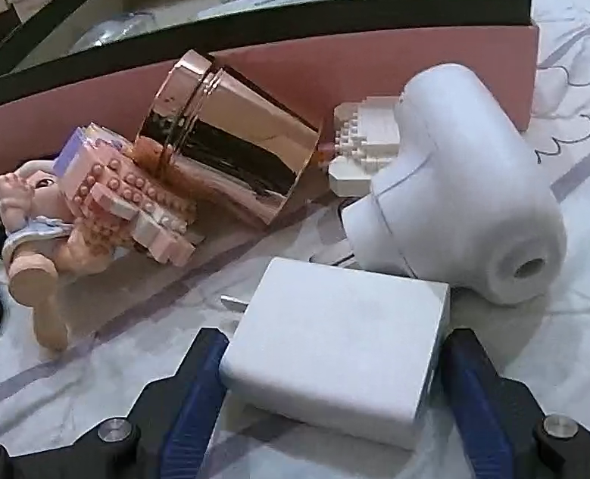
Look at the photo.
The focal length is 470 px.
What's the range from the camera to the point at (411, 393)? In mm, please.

It's about 94 mm away.

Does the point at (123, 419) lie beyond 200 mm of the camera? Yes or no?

no

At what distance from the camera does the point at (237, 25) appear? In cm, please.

15.2 cm from the camera.

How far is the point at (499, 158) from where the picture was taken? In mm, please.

99 mm.

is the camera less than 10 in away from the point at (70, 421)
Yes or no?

yes

